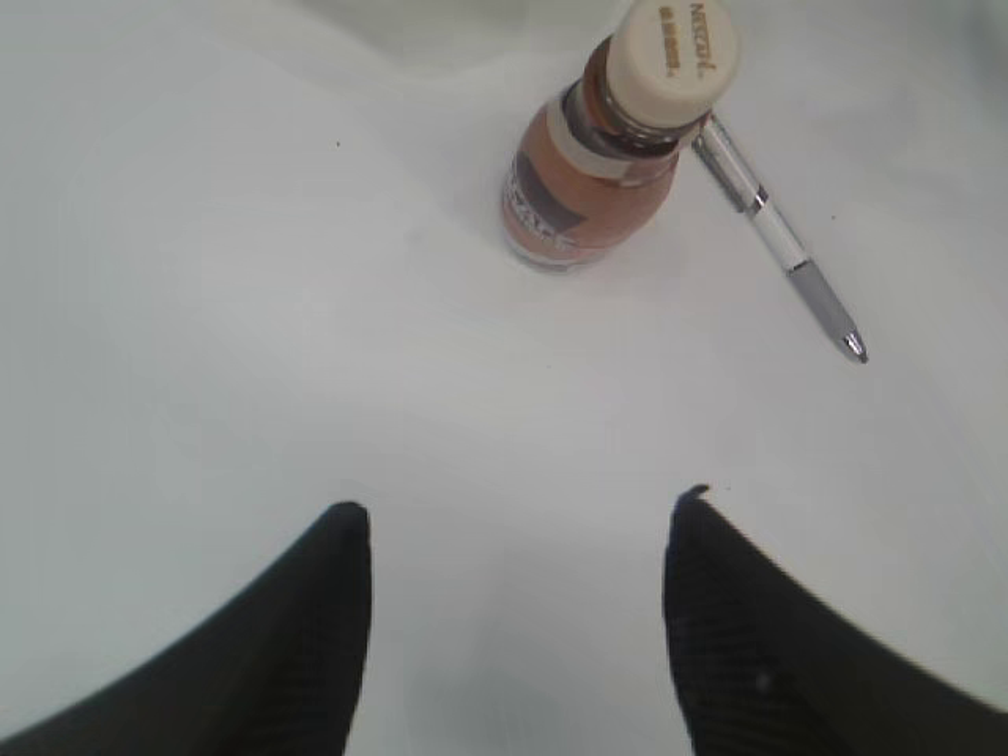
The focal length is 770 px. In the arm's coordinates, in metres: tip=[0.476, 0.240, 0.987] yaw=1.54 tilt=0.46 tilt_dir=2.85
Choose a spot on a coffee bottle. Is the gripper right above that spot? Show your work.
Coffee bottle: pixel (607, 150)
Going straight down, the gripper lands at: (447, 462)
Offset right in the image: about 0.039 m
Offset up in the image: about 0.100 m
Image right, in the arm's axes = (cos(yaw), sin(yaw)) = (cos(1.54), sin(1.54)) = (0.031, 1.000)
Image up, in the arm's axes = (-sin(yaw), cos(yaw)) = (-1.000, 0.031)
Move = offset right * image right + offset up * image up = 0.039 * (0.031, 1.000) + 0.100 * (-1.000, 0.031) = (-0.099, 0.042) m
New position = tip + move = (0.476, 0.240) + (-0.099, 0.042) = (0.377, 0.282) m
Length of the move = sqrt((-0.099)^2 + 0.042^2) = 0.108 m
Lined up (within 0.02 m)? 0.108 >= 0.02, so no
